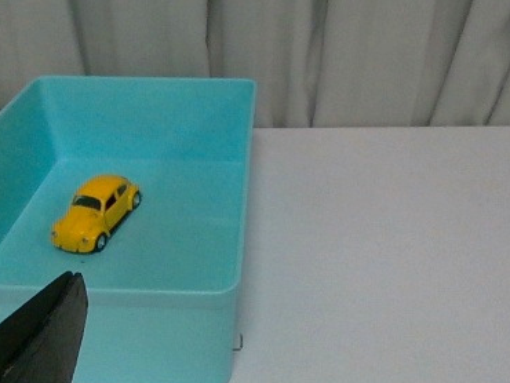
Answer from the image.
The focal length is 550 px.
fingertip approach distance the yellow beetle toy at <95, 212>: 0.31 m
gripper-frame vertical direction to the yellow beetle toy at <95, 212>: down
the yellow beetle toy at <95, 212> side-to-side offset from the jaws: left 0.14 m
